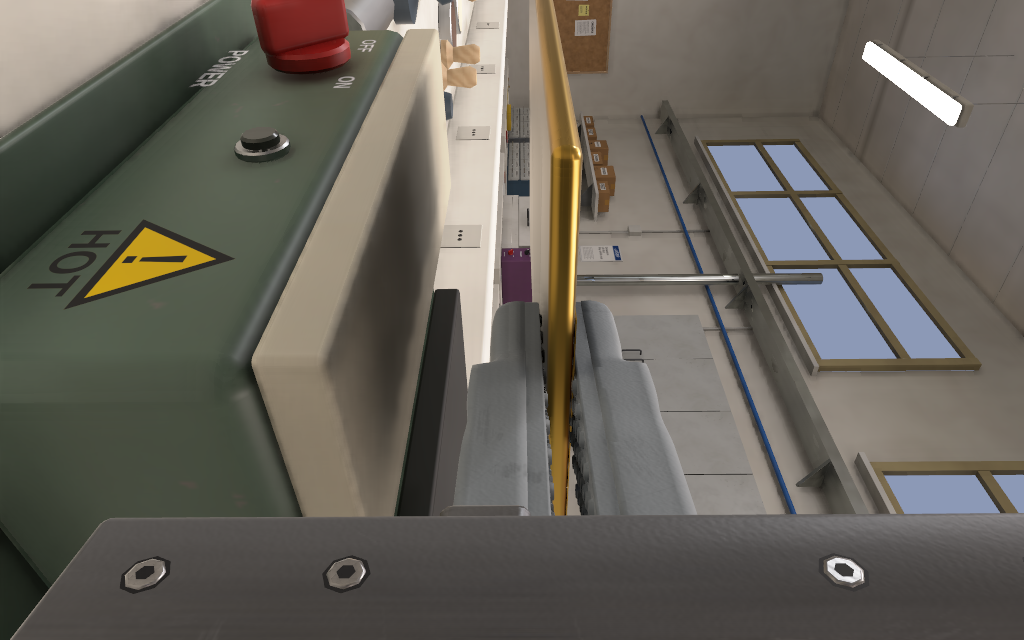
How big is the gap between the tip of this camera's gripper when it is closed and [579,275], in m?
4.58

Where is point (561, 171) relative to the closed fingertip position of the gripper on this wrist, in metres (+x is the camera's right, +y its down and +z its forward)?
(-0.002, -0.027, -0.060)

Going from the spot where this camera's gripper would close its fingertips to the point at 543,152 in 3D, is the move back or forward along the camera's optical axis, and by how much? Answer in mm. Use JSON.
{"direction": "back", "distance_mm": 33}

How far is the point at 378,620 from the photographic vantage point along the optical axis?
0.06 meters

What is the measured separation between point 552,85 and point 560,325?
0.144 feet

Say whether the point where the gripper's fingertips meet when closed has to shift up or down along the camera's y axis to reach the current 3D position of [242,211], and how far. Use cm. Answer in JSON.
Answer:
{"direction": "up", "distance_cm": 3.2}

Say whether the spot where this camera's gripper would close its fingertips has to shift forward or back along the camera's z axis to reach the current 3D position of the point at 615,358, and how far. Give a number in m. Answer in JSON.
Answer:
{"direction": "back", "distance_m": 0.031}

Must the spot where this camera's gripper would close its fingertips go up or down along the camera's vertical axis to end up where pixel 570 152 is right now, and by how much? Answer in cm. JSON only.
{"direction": "up", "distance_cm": 3.0}

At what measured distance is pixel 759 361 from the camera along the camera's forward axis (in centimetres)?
417.5

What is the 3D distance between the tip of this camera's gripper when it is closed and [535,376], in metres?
0.04

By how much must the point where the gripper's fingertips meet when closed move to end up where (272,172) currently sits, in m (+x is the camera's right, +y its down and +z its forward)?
(-0.078, -0.046, 0.028)

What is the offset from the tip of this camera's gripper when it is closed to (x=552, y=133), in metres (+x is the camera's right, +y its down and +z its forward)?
(-0.003, -0.034, -0.056)

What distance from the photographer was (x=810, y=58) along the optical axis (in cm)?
690.0

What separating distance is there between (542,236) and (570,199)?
1.46 inches

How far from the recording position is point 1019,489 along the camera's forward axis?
11.050 feet

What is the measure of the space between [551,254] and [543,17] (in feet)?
0.25

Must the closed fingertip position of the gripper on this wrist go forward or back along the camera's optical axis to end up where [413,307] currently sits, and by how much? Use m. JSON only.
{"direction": "forward", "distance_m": 0.066}

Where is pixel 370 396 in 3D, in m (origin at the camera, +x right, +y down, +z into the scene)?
(-0.034, 0.019, 0.164)

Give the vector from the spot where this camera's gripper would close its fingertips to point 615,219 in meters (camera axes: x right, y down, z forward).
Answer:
(0.848, -0.837, 5.432)

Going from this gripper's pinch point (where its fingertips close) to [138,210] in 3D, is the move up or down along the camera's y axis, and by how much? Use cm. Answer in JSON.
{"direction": "up", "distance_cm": 3.3}
